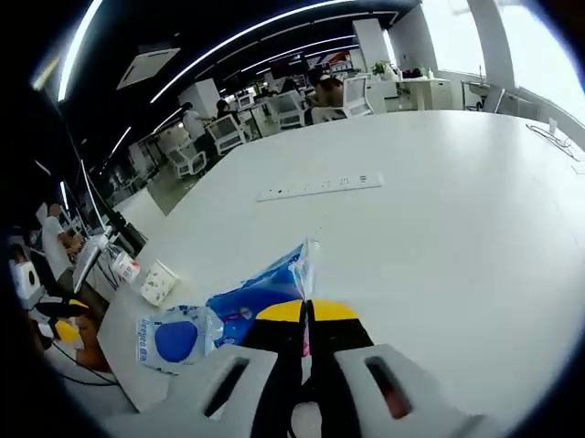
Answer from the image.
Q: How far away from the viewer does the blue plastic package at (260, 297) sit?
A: 14.0 cm
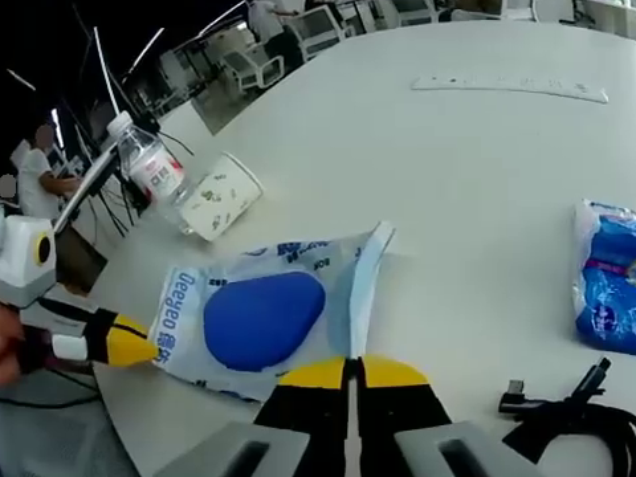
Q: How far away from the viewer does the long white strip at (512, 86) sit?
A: 26.0 cm
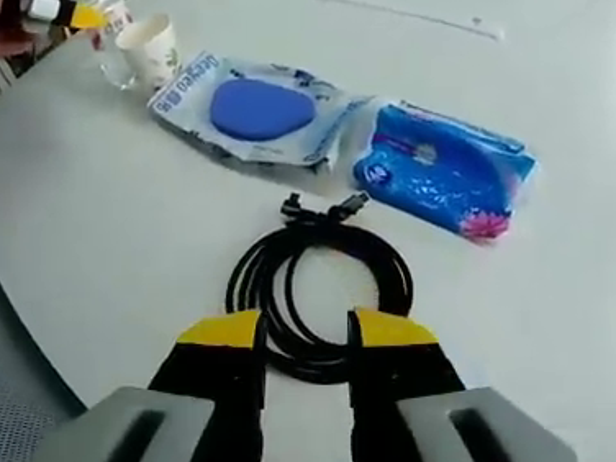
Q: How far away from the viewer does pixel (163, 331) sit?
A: 21.3 cm
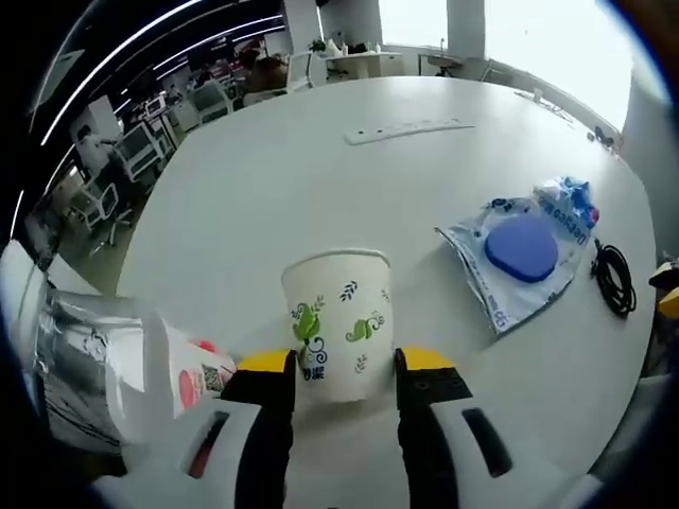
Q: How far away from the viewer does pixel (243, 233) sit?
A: 23.3 cm
